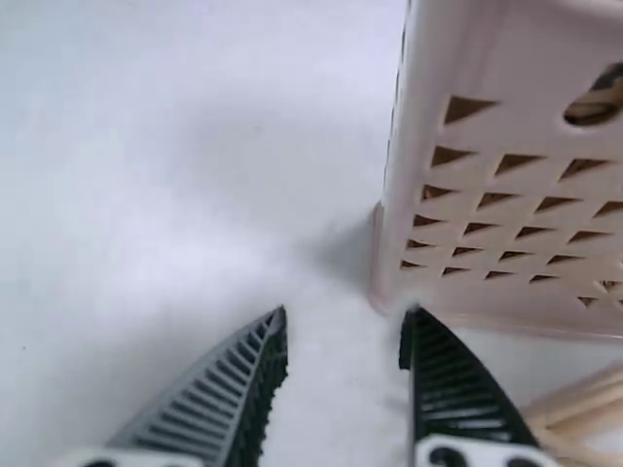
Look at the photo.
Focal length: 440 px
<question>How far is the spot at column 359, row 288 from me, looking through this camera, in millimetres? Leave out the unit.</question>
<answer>212</answer>
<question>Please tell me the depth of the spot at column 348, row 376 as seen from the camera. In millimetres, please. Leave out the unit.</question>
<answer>191</answer>
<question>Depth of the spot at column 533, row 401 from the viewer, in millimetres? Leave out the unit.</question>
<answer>181</answer>
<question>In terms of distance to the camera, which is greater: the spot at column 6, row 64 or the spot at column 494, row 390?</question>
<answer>spot at column 6, row 64</answer>
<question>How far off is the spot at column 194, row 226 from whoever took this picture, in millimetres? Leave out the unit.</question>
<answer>236</answer>
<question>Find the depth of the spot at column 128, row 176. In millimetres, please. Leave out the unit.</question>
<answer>257</answer>
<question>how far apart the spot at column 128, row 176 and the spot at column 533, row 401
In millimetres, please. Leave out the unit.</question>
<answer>235</answer>
